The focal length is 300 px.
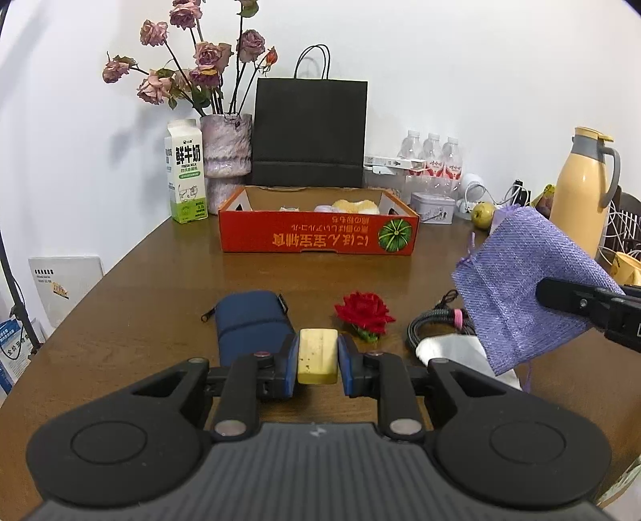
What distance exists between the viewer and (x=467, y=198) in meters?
0.766

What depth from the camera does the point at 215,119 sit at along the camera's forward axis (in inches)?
22.60

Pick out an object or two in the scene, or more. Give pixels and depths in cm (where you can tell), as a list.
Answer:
- white cloth (452, 348): 27.6 cm
- yellow block (318, 356): 12.9 cm
- coiled black cable (434, 325)
- red cardboard box (318, 240): 48.0 cm
- table (140, 304): 32.9 cm
- red fabric rose (364, 315): 29.5 cm

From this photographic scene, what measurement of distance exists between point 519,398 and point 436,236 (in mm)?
594

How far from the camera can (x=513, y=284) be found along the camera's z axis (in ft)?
0.585

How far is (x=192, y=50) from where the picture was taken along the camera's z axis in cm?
58.9

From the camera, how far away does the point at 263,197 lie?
2.183 feet

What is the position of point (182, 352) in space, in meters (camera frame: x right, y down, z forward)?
(-0.133, 0.083, 0.262)

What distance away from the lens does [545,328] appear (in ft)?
0.506

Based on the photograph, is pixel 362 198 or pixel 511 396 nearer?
pixel 511 396

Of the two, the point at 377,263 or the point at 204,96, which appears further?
the point at 204,96

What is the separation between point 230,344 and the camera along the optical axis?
24.3 cm

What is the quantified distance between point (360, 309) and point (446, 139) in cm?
69.1

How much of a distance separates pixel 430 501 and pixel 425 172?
0.806 meters

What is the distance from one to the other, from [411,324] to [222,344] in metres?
0.187

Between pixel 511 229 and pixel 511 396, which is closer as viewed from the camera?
pixel 511 396

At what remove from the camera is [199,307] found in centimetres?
33.5

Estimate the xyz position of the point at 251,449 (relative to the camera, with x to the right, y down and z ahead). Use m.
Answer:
(-0.014, 0.037, 0.052)
